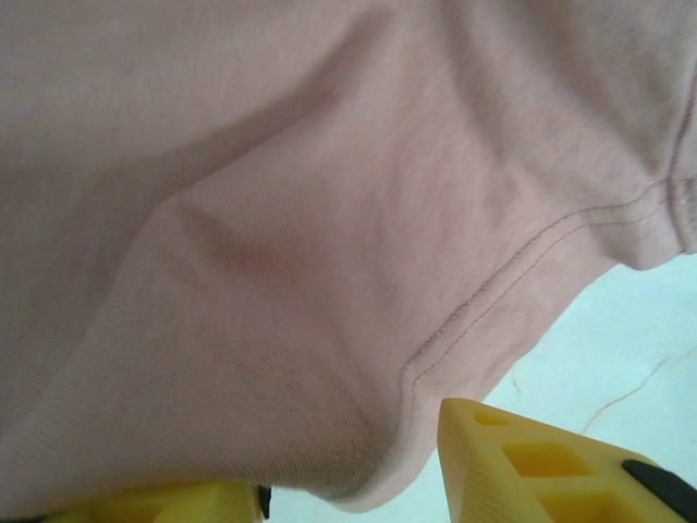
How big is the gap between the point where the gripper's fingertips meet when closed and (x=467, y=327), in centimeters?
4.2

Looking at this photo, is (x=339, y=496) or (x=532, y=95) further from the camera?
(x=532, y=95)

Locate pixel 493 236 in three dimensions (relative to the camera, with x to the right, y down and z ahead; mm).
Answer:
(41, -7, 120)

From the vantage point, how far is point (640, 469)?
62 millimetres

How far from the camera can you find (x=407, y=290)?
11.1 centimetres

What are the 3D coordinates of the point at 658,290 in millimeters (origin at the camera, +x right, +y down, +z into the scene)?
(112, 11, 153)

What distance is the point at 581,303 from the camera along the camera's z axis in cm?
13.9

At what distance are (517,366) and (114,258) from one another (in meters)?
0.12

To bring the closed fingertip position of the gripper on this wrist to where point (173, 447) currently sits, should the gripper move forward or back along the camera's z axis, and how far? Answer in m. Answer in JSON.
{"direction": "back", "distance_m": 0.023}

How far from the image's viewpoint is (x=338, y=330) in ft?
0.32

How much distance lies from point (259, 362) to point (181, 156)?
0.05 meters

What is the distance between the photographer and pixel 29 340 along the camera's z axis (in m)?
0.08

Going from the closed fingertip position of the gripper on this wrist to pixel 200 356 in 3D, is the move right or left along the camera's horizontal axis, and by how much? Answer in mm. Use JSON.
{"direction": "left", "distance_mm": 28}

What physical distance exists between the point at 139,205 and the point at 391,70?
0.219ft

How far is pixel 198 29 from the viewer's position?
8.9 centimetres

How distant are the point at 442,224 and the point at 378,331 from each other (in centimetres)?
3.4

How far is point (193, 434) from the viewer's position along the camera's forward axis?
2.75 inches

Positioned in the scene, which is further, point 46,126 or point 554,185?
point 554,185

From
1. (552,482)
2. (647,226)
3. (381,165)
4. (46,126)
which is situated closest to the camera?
(552,482)

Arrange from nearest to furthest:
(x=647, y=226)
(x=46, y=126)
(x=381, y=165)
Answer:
(x=46, y=126) < (x=381, y=165) < (x=647, y=226)

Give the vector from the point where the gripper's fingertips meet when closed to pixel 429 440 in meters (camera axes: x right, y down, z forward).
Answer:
(0.020, 0.012, 0.019)

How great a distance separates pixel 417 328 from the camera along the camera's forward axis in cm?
11.1

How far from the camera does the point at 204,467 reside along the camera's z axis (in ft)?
0.21

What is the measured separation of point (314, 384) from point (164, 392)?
0.089 ft

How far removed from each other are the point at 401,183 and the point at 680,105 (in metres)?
0.10

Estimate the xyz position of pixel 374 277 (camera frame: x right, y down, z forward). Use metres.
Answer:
(0.006, 0.004, 0.107)

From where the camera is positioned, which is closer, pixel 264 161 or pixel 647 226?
pixel 264 161
